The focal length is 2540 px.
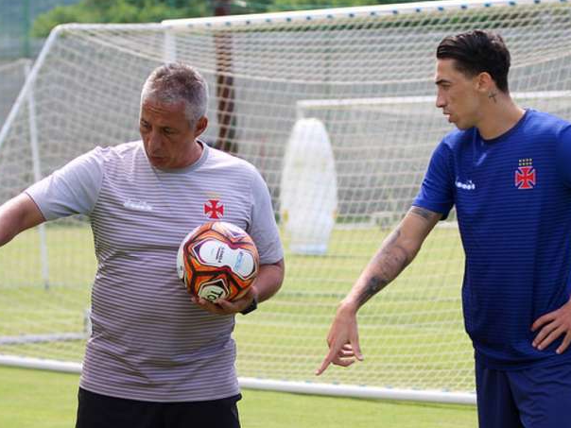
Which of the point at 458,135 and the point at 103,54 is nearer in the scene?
the point at 458,135

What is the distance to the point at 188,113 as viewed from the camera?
8.22m

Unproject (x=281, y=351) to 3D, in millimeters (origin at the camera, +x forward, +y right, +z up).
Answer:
(21238, -36, -1153)

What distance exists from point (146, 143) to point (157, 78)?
0.70ft

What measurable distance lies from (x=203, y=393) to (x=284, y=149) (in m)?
25.0

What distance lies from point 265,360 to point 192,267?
12441 millimetres

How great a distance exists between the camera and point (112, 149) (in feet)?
28.4

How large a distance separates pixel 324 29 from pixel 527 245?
17399mm

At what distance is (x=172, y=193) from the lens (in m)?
8.39

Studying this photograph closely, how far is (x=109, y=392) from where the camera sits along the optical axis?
8.37 m

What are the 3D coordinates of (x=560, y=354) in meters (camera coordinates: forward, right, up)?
(8.39, 0.91, -0.47)

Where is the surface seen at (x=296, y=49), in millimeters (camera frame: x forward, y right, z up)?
(24904, 106, 1611)

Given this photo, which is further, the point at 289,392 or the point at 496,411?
the point at 289,392

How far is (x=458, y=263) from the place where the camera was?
23.1 meters

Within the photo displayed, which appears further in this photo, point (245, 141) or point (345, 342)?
point (245, 141)

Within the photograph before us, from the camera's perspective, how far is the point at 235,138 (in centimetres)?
2530

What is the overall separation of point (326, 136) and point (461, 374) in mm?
18002

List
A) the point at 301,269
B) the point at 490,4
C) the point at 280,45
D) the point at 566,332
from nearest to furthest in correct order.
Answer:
the point at 566,332
the point at 490,4
the point at 280,45
the point at 301,269

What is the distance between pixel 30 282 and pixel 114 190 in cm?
2359

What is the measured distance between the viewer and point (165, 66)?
841cm

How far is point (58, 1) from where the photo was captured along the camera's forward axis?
6139 centimetres

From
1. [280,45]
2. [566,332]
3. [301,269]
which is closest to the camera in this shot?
[566,332]

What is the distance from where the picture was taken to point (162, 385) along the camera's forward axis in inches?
327
